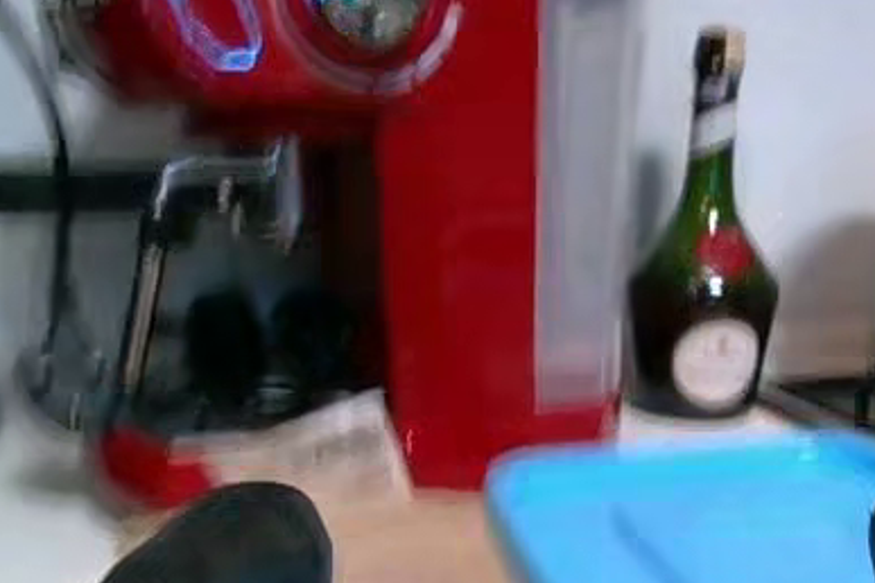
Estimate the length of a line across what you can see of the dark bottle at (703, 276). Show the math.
Physical size: about 24.2 cm
Opposite edges: (703, 32), (703, 416)
Apparent size = 416 - 32 = 384 px
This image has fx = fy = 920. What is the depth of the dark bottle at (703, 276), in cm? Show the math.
Depth = focal length * physical size / apparent size = 920 * 24.2 / 384 = 58.0 cm
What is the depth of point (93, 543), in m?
0.412
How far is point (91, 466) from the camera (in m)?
0.445
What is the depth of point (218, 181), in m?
0.409
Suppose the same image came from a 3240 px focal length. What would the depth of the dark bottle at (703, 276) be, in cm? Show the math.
Depth = focal length * physical size / apparent size = 3240 * 24.2 / 384 = 204.2 cm
